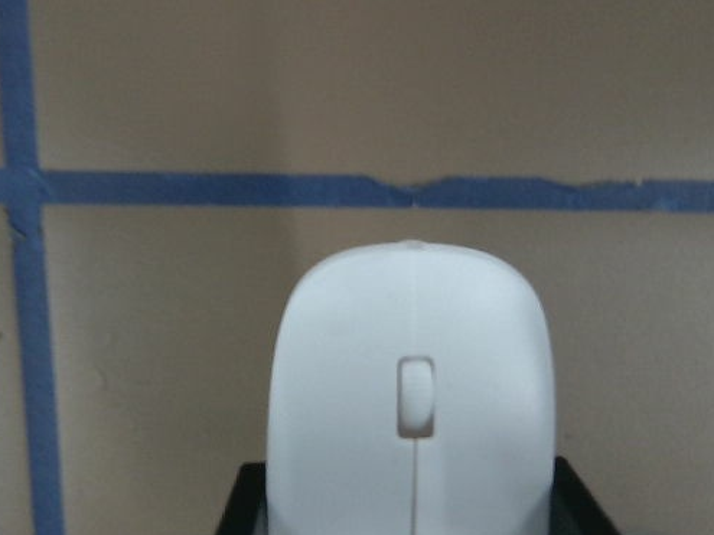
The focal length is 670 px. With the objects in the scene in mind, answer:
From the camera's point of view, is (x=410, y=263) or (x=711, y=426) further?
(x=711, y=426)

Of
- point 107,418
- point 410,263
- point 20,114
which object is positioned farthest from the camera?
point 107,418

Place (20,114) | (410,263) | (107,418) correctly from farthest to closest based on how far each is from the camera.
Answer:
(107,418)
(20,114)
(410,263)

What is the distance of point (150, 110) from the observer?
19.7 centimetres

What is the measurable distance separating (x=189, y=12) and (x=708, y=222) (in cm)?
17.3

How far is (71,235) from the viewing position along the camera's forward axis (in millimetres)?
203

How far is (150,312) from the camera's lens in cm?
21.0

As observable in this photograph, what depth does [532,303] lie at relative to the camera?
0.143 metres

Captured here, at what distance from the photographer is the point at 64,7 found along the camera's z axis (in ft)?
0.622

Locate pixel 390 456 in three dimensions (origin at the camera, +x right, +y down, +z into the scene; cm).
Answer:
(0.7, 3.8, 13.7)

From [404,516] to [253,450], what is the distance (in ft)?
0.311

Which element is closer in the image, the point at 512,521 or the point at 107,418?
the point at 512,521

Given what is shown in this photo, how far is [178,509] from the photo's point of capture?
22.5 centimetres

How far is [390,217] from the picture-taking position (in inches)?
8.19

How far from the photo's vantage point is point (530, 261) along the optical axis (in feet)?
0.701

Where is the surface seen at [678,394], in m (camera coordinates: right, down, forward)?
(0.108, 0.042, 0.226)

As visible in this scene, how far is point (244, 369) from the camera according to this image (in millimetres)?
216

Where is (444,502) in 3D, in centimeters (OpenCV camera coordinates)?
(1.8, 4.8, 13.8)

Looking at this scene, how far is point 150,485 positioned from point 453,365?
0.436 ft

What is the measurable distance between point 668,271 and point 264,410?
0.138m

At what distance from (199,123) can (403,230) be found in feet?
0.228

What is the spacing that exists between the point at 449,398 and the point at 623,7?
0.445 feet

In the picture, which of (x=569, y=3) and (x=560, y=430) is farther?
(x=560, y=430)
